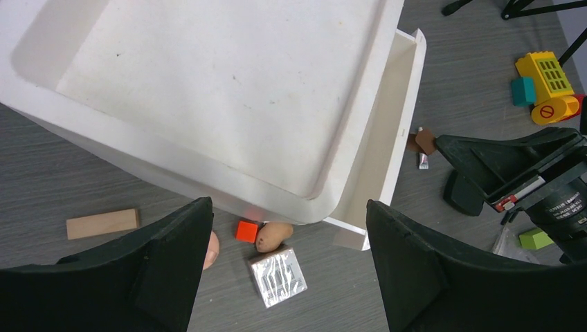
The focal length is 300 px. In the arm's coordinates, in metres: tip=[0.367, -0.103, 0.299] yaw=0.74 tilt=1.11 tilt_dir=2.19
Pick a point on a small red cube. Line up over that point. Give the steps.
Small red cube: pixel (247, 228)
Spot straight below the gripper: (277, 208)
Gap right in the picture ≈ 0.007 m, after correcting for the viewing angle (in raw pixels, the point is left of the landing spot)
Gap up in the picture ≈ -0.007 m
Picture right, in the arm's axes = (cos(yaw), sin(yaw)) = (cos(0.74), sin(0.74)) = (0.738, 0.674)
Picture up, in the arm's axes = (-sin(yaw), cos(yaw)) = (-0.674, 0.738)
Move = gap right × picture right + gap up × picture up = 0.007 × (0.738, 0.674) + (-0.007) × (-0.674, 0.738) = (0.010, 0.000) m
New position = tip + move = (0.367, -0.103) + (0.010, 0.000) = (0.377, -0.103) m
Length of the move = √(0.010² + 0.000²) = 0.010 m
Lined up to begin with (within 0.02 m)? 0.010 < 0.02, so yes
